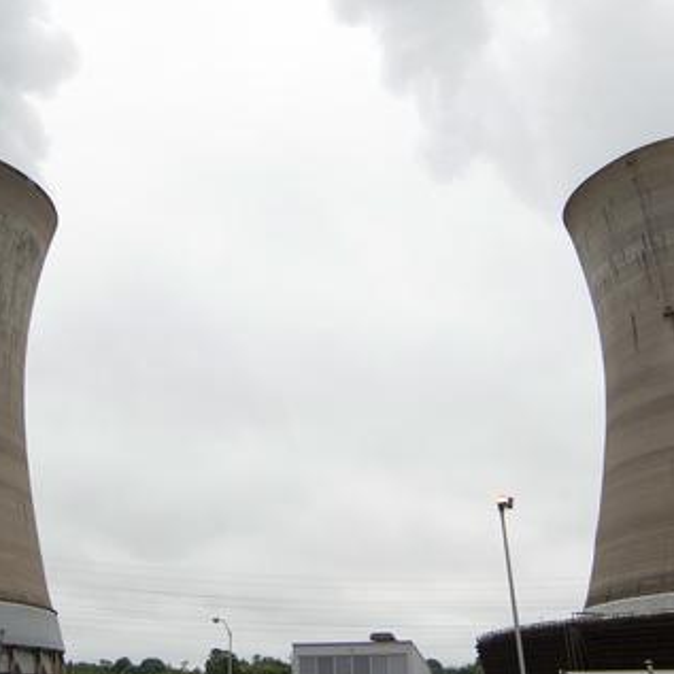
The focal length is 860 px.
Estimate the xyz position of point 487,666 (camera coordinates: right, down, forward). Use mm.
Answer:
(8507, 18663, 50401)

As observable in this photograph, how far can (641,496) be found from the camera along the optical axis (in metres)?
38.5

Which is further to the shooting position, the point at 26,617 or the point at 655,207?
the point at 655,207

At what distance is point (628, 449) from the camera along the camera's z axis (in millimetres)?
39467

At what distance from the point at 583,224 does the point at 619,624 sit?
1908cm

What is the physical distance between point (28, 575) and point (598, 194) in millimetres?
31214

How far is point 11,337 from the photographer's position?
34111mm

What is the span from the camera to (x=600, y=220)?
141ft

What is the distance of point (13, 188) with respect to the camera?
113 feet

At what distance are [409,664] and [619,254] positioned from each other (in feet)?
92.1

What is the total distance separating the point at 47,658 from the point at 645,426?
2697cm

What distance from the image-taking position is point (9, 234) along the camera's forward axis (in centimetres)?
3432

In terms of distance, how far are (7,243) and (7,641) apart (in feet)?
49.6

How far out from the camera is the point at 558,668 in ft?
143

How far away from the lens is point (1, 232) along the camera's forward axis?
33.9 metres

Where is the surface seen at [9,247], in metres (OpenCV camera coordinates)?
(-13.32, -3.66, 34.31)

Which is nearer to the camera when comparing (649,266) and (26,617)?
(26,617)

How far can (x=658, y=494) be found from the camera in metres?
37.9

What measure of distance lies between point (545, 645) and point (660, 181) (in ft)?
76.7

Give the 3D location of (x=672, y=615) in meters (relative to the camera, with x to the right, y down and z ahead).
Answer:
(13.83, 11.45, 36.88)
